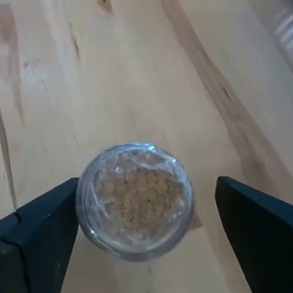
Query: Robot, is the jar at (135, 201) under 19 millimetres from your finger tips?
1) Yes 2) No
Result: 2
